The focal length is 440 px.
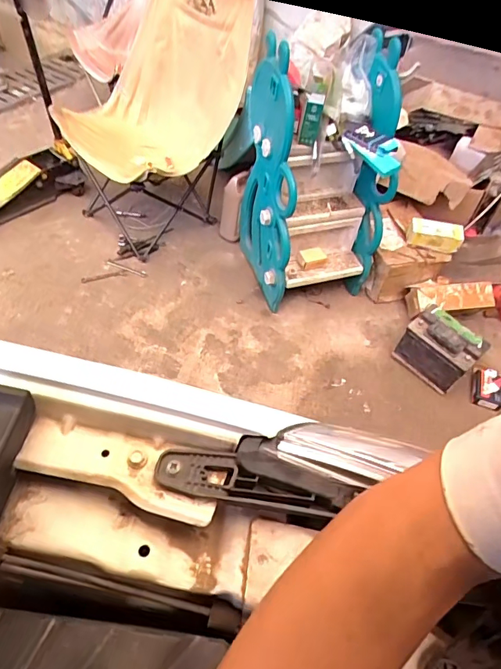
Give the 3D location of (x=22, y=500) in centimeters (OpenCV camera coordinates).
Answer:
(-16.3, 11.9, 31.6)

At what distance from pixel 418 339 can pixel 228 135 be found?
1065 millimetres

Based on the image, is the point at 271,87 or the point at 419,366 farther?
the point at 419,366

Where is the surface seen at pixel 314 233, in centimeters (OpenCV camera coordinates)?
(24.4, -38.3, 167.1)

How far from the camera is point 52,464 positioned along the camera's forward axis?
0.311m

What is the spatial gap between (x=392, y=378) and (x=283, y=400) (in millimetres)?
429

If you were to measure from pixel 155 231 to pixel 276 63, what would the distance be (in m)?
0.981

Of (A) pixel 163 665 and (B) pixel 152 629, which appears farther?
(B) pixel 152 629

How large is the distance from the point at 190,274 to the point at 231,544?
1709 mm

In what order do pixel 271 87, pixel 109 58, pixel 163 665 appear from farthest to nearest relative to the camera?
1. pixel 109 58
2. pixel 271 87
3. pixel 163 665

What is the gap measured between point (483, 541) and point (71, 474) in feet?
0.846

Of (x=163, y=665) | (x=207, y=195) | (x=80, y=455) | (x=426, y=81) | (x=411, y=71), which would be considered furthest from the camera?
(x=207, y=195)

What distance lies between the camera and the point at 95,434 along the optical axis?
333 millimetres

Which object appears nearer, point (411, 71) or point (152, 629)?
point (152, 629)

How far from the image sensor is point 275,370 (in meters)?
1.636

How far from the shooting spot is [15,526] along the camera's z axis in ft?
0.998

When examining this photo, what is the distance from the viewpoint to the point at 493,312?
1812mm

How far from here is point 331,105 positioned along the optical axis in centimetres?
135.7

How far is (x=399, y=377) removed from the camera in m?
1.652

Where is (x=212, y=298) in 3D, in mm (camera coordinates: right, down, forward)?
(-162, -155, 1879)

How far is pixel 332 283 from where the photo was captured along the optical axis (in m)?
1.851

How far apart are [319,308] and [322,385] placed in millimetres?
372

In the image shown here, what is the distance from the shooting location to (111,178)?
169.8 centimetres
